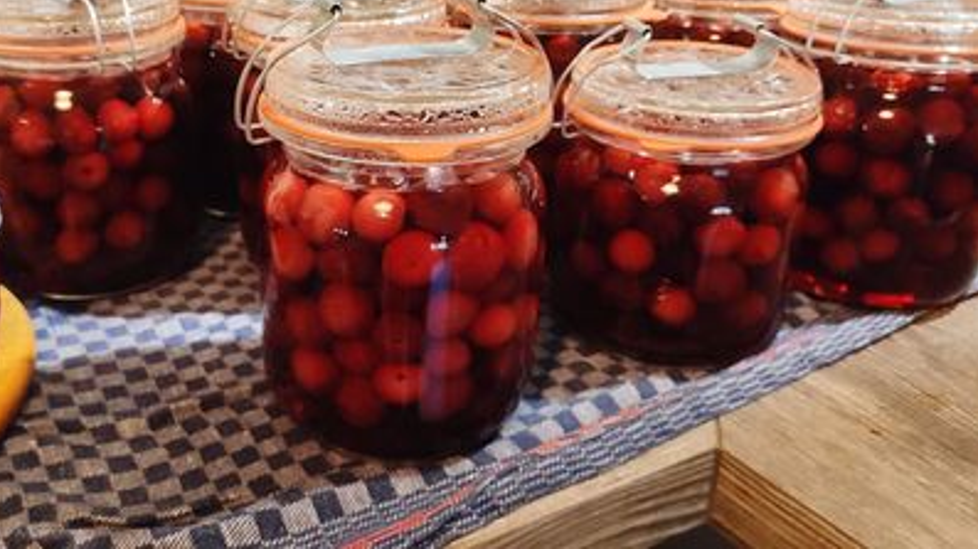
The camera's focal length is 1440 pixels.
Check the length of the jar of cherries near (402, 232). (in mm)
about 158 mm

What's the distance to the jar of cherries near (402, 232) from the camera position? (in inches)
about 20.7 in

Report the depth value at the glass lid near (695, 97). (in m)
about 0.577 m

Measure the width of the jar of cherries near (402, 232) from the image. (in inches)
about 4.0 in

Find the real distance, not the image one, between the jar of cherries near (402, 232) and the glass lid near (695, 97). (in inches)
about 5.5 in

